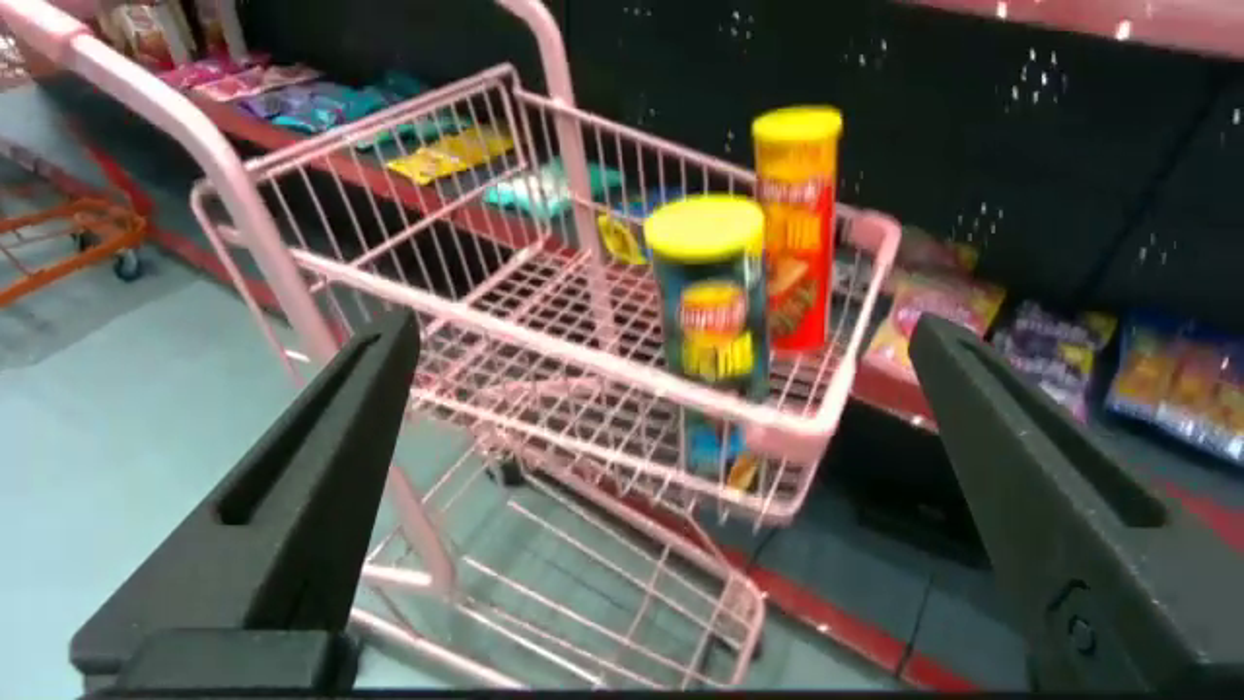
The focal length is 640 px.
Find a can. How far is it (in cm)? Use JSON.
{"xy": [797, 133], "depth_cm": 48.0}
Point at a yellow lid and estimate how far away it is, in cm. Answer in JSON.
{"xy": [706, 226], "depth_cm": 35.5}
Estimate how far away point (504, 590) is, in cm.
105.0
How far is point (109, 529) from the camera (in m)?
1.156
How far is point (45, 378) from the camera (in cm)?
143.1
